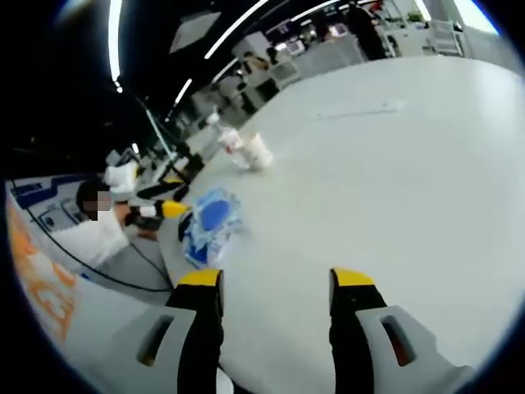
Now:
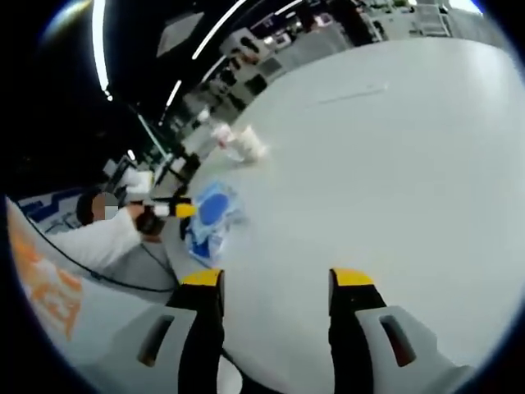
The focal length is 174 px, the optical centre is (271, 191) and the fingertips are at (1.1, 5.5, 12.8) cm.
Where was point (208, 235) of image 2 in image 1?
[208, 243]
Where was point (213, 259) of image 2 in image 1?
[211, 267]
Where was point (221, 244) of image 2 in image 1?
[220, 252]
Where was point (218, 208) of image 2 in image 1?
[219, 214]
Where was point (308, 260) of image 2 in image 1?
[309, 273]
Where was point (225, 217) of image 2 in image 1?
[227, 226]
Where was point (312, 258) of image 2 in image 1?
[313, 269]
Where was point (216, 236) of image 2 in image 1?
[215, 243]
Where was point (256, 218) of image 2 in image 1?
[258, 228]
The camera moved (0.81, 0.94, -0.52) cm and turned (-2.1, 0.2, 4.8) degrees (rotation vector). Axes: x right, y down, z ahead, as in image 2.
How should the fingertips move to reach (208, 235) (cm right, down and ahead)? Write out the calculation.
Match in image 1: (208, 243)
Lens distortion: small
Without the rotation = (208, 243) rotated by (2.1, -0.2, -4.8) degrees = (212, 241)
Shift in y = 241 - 235 = 6 px, too small to triangulate
Depth by eye: about 28.5 cm
Right of the camera: about -11.1 cm
Down from the camera: about 7.8 cm
Offset = (right, down, depth) - fingertips = (-11.1, 7.8, 28.5) - (1.1, 5.5, 12.8) = (-12.2, 2.3, 15.7) cm
Would the fingertips close on that exact spot? no
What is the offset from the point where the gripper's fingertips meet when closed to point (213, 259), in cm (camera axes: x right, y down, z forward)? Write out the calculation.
Match in image 1: (211, 267)
Lens distortion: too large to triangulate
Depth by eye: about 29.3 cm
Right of the camera: about -10.8 cm
Down from the camera: about 12.6 cm
Offset = (right, down, depth) - fingertips = (-10.8, 12.6, 29.3) - (1.1, 5.5, 12.8) = (-11.9, 7.1, 16.5) cm
Would the fingertips close on that exact spot? no
